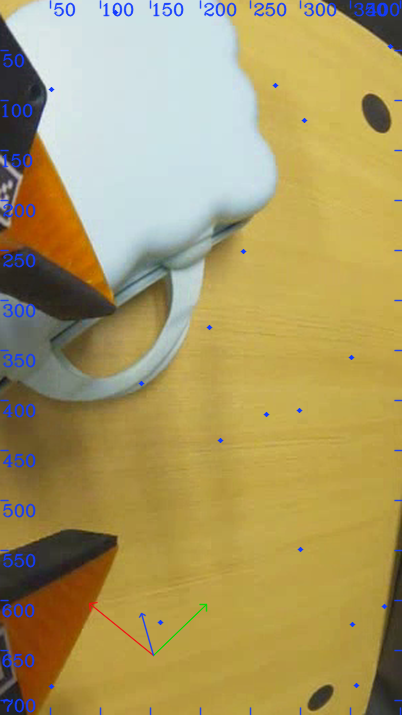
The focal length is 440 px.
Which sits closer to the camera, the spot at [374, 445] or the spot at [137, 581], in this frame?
The spot at [137, 581], I think.
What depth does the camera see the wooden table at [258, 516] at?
Approximately 41.0 cm.
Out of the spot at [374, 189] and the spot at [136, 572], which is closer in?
The spot at [136, 572].
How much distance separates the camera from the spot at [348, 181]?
About 42.7 cm.
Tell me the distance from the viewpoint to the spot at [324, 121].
The spot at [324, 121] sits about 40.9 cm away.
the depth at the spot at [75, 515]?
The spot at [75, 515] sits about 33.7 cm away.
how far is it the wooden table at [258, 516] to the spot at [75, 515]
~20.6 cm
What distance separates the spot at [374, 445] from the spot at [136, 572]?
34.1 cm
